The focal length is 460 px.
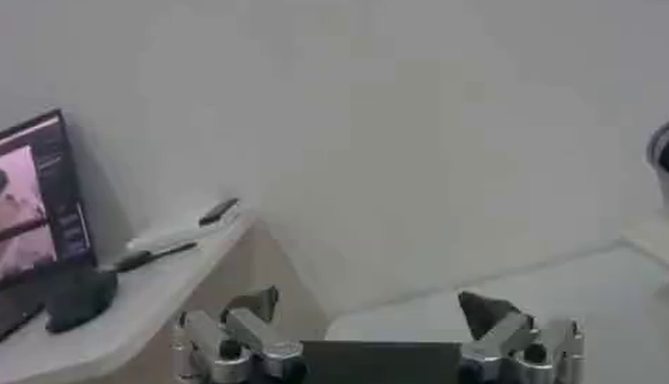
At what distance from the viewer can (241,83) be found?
26.67 inches

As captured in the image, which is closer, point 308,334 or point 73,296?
point 73,296

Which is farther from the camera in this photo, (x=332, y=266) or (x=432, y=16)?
(x=332, y=266)

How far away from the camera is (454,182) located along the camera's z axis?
0.654m

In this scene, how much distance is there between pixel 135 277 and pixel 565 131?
23.26 inches

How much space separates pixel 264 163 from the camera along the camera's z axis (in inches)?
27.69

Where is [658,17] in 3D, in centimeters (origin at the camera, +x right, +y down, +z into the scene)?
(39.6, -21.3, 54.7)

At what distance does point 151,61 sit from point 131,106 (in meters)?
0.079

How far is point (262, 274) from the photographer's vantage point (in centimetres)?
75.7

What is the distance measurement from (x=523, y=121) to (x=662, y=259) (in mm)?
383

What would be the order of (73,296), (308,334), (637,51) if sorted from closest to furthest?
(73,296)
(637,51)
(308,334)

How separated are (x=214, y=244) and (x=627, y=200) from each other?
0.554 m

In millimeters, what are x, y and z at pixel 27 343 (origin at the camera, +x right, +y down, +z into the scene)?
(-330, 163, 506)

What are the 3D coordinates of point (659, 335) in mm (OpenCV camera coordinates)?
(329, 145, 459)

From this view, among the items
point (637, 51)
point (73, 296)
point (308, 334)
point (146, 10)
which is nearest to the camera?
point (73, 296)

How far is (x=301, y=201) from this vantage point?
0.709 metres

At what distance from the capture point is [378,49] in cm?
62.6

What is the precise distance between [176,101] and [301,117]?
196 millimetres

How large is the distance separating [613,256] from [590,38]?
286 mm

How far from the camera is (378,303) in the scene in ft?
2.393

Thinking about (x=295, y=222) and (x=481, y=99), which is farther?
(x=295, y=222)

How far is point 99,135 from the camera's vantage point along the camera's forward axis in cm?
74.6

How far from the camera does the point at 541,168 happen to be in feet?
2.049
